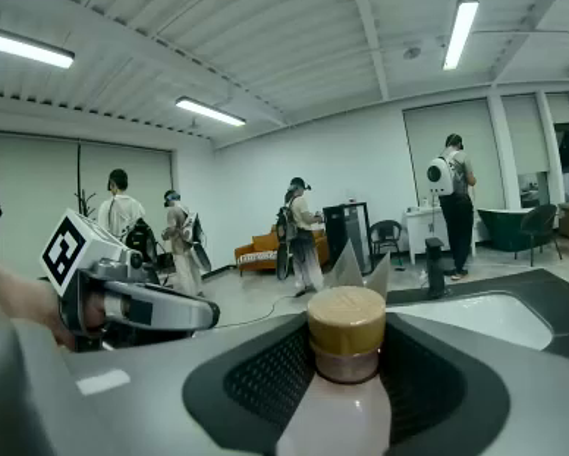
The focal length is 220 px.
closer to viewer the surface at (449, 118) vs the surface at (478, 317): The surface at (478, 317)
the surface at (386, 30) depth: 5 feet
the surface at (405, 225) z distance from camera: 10 feet
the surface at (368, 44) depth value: 6 feet
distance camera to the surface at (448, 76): 8 feet
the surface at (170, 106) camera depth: 10 feet
